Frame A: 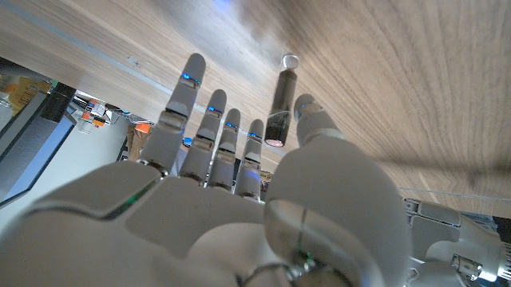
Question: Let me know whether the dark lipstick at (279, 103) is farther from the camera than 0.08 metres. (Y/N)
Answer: Y

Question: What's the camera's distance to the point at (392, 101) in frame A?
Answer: about 0.178 metres

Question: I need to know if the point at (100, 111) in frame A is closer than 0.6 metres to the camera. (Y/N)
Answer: N

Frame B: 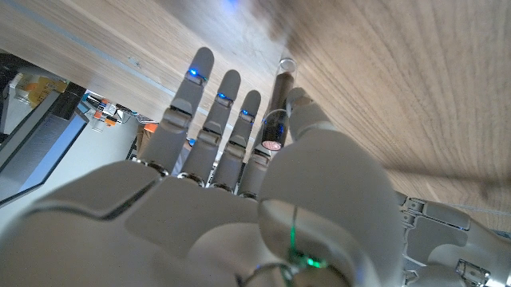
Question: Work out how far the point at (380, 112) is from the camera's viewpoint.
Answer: about 0.182 metres

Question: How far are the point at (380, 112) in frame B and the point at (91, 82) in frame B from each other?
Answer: about 0.518 metres

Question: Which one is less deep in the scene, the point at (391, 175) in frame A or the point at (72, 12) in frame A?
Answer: the point at (72, 12) in frame A

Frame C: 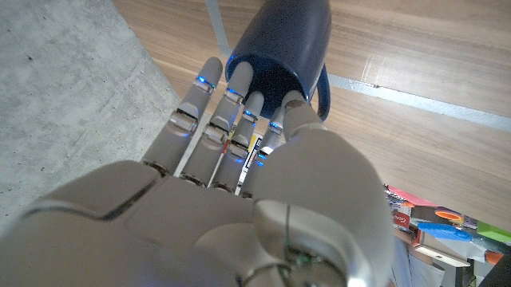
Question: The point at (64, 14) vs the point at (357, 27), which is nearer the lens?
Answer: the point at (357, 27)

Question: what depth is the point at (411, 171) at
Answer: about 0.342 metres

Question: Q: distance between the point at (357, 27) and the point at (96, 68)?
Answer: about 0.432 metres

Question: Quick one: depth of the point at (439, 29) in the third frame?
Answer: about 0.155 metres

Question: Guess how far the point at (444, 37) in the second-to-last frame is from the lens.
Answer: about 0.105 metres

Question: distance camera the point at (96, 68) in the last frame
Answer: about 0.334 metres

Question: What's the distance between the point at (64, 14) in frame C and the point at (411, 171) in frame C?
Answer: about 0.645 metres

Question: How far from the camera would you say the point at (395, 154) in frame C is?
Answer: about 0.319 metres

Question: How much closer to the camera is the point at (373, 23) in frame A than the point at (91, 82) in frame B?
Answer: 0.258 metres

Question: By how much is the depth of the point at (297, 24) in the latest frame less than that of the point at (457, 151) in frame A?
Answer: 0.089 metres

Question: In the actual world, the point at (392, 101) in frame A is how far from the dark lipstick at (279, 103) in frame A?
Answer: about 0.123 metres

